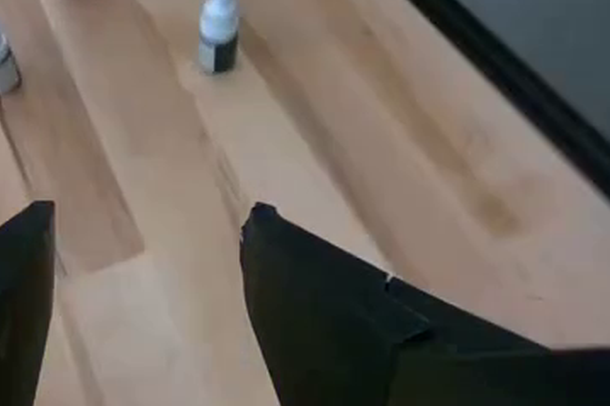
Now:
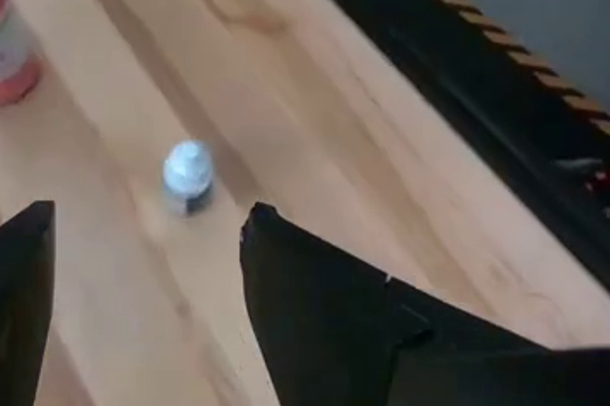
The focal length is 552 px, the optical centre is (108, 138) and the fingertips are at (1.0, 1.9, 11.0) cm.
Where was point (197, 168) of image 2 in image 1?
[228, 10]
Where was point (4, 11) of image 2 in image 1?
out of view
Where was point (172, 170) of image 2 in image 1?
[207, 16]
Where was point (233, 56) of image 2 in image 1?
out of view
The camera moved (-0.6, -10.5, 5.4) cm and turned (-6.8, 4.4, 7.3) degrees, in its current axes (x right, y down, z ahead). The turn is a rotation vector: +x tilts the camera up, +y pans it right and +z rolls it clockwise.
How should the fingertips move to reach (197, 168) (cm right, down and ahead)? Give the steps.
Match in image 1: (228, 10)
Lens distortion: small
With the camera's turn undone = (228, 10) rotated by (6.8, -4.4, -7.3) degrees = (166, -71)
Disparity in y = -71 - 168 = -239 px
Pixels from centre = -71 - 138 = -209 px
Depth = (focal length * move down - pixels from centre * move ahead) / disparity = (552 * (-10.5) - (-209) * 5.4) / (-239) = (-5796 - (-1128.6)) / (-239) = -4667.4 / (-239) = 19.5 cm
Right of the camera = (x - centre x) * depth / focal length = (197 - 108) * 19.5 / 552 = 3.1 cm
Down from the camera = (y - centre y) * depth / focal length = (168 - 138) * 19.5 / 552 = 1.1 cm
Offset = (right, down, depth) - fingertips = (3.1, 1.1, 19.5) - (1.0, 1.9, 11.0) = (2.1, -0.8, 8.5) cm
Between the fingers? no
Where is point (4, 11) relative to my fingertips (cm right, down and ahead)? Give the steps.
Match in image 1: out of view, so can't triangulate
Depth ≈ 21.8 cm
Right of the camera = (x - centre x) * depth / focal length = (4 - 108) * 21.8 / 552 = -4.1 cm
Down from the camera = (y - centre y) * depth / focal length = (11 - 138) * 21.8 / 552 = -5.0 cm
Offset = (right, down, depth) - fingertips = (-4.1, -5.0, 21.8) - (1.0, 1.9, 11.0) = (-5.1, -6.9, 10.8) cm
Between the fingers? no
